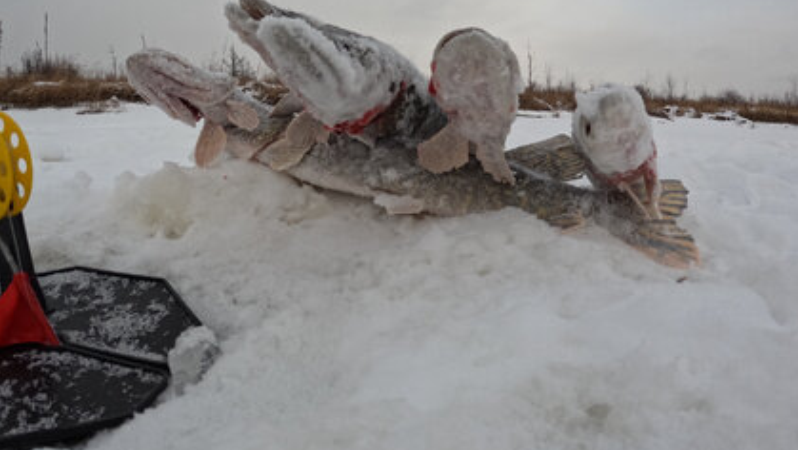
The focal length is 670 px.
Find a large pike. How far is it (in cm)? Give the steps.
Location: (400, 161)
Edges: (132, 81), (692, 241)
Size in pixels = √((692 - 132)² + (241 - 81)²) = 582 px
Actual size ≈ 54.1 cm
Depth = focal length · actual size / size in pixels = 670 · 54.1 / 582 = 62.3 cm
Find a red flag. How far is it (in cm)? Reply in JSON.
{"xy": [16, 319], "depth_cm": 47.2}
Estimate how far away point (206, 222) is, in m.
0.654
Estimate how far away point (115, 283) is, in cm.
57.3
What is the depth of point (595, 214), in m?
0.581
